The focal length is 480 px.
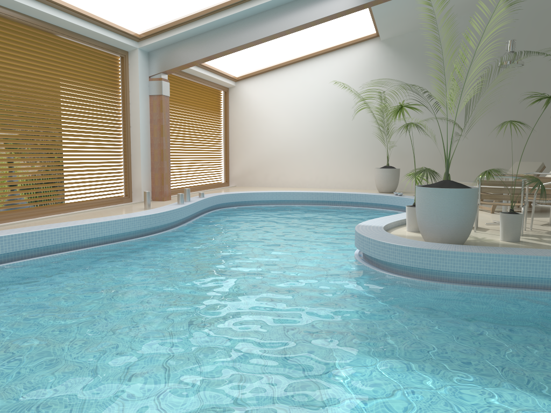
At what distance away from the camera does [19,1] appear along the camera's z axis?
6595 millimetres

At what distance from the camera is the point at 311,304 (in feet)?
13.1

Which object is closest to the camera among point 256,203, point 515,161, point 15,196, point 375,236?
point 375,236

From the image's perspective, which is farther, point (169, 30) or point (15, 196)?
point (169, 30)

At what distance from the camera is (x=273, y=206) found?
11.6 meters

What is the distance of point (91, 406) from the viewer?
236cm

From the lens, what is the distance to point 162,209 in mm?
7772

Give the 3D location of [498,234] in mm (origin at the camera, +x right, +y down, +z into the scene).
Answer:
(2805, 355, 6000)

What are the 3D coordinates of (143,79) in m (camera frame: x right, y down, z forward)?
(-2.66, -2.57, 9.65)

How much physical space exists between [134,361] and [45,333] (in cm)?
86

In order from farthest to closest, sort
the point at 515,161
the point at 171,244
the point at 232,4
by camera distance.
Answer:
the point at 515,161 → the point at 232,4 → the point at 171,244

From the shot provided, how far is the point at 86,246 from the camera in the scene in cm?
635

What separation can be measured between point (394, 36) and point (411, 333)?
37.5ft

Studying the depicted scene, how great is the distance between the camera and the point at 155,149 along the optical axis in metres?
9.96

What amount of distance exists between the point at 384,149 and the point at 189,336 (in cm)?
1112

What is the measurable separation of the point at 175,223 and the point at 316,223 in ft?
8.24

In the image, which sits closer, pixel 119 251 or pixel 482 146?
pixel 119 251

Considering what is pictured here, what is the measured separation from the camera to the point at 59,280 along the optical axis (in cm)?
468

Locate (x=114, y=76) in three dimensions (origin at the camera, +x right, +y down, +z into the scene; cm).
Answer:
(-318, -258, 943)

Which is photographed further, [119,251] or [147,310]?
[119,251]

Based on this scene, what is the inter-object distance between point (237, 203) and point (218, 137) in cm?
388

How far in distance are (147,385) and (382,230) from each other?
3790 mm

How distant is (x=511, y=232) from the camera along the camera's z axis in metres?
5.47
